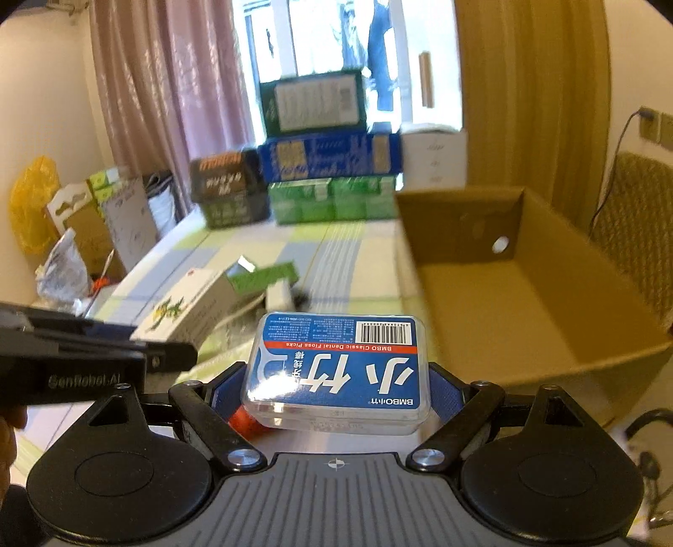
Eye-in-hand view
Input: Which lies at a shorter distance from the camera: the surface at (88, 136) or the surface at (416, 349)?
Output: the surface at (416, 349)
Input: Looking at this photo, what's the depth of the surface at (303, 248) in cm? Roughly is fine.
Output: about 59 cm
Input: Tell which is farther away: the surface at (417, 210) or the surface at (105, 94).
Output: the surface at (105, 94)
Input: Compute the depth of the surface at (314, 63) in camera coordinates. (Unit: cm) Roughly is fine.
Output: about 170 cm
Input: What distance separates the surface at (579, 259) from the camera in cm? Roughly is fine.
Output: about 28 cm
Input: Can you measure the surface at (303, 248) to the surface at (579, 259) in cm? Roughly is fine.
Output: about 46 cm
